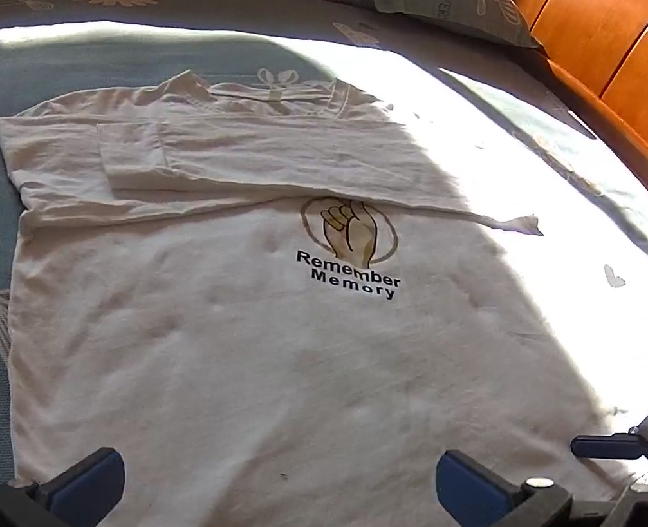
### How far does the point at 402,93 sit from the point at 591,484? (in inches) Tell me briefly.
Roughly 20.3in in a straight line.

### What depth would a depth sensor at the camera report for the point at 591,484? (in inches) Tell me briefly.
Around 11.0in.

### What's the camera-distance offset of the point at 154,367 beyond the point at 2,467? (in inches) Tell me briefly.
Roughly 2.6in.

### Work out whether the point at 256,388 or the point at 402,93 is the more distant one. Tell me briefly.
Looks like the point at 402,93.

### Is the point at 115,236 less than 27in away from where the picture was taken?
Yes

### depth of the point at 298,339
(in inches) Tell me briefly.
I'd estimate 10.9in.

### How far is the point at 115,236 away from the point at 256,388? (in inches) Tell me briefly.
5.4in

